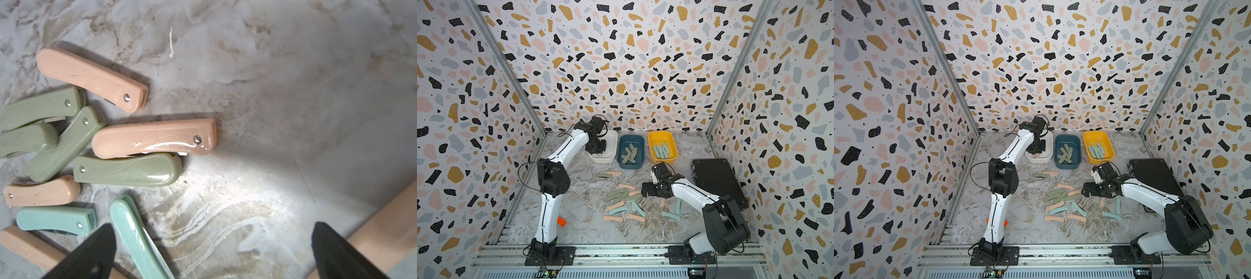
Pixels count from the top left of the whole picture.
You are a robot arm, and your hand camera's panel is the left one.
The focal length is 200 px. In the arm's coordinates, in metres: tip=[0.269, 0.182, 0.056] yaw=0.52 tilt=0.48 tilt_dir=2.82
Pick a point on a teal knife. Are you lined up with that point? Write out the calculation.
Teal knife: at (136, 242)
Where the gripper would land: (237, 193)
Error right in the picture: about -0.076 m
Error up in the picture: about -0.044 m
Picture right, in the arm's axes = (cos(yaw), sin(yaw)) = (cos(0.52), sin(0.52)) = (0.868, 0.497)
Picture up, in the arm's axes = (-sin(yaw), cos(yaw)) = (-0.497, 0.868)
Move = error right * picture right + error up * picture up = -0.076 * (0.868, 0.497) + (-0.044) * (-0.497, 0.868) = (-0.044, -0.076) m
New position = tip + move = (0.269, 0.182) + (-0.044, -0.076) = (0.225, 0.106) m
Distance to move = sqrt((-0.044)^2 + (-0.076)^2) = 0.088 m
Lined up (within 0.02 m)? 0.088 >= 0.02, so no
